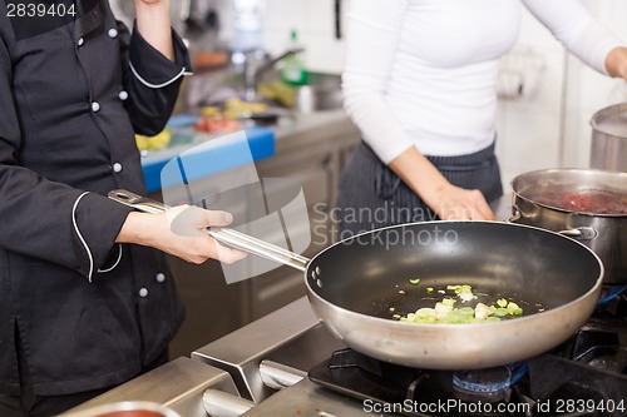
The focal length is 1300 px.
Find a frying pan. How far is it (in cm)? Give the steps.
Location: (440, 262)
Edges: (109, 194), (595, 303)
Apparent size = √((595 - 109)² + (303 - 194)²) = 498 px
Real size ≈ 57.0 cm
Depth = focal length × real size / apparent size = 1300 × 57.0 / 498 = 148.8 cm
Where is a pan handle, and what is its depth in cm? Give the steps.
Location: (218, 232)
Edges: (110, 192), (306, 264)
Apparent size = √((306 - 110)² + (264 - 192)²) = 209 px
Real size ≈ 23.1 cm
Depth = focal length × real size / apparent size = 1300 × 23.1 / 209 = 143.7 cm
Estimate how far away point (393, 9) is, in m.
1.828
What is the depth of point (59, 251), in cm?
160.1
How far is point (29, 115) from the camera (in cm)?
166.7
